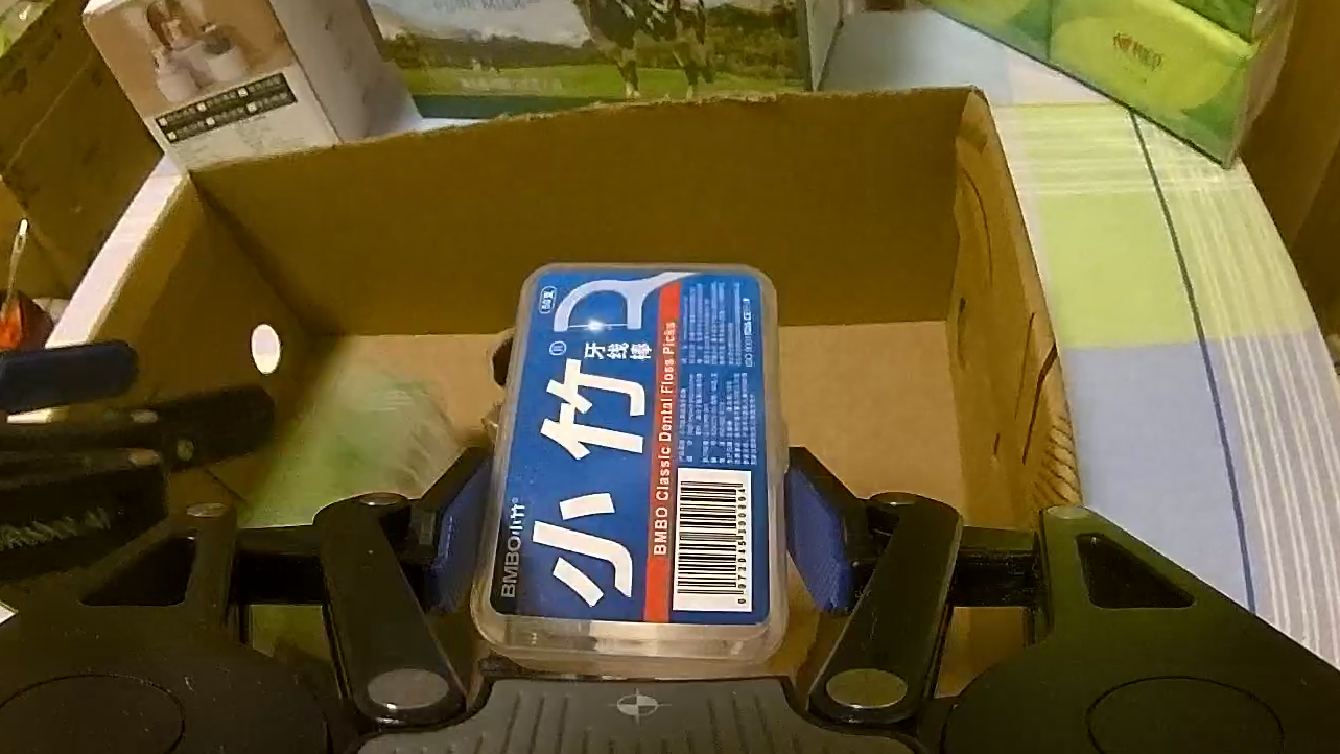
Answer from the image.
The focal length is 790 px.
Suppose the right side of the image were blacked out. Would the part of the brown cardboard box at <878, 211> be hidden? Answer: yes
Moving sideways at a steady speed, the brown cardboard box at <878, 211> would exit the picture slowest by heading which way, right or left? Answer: left
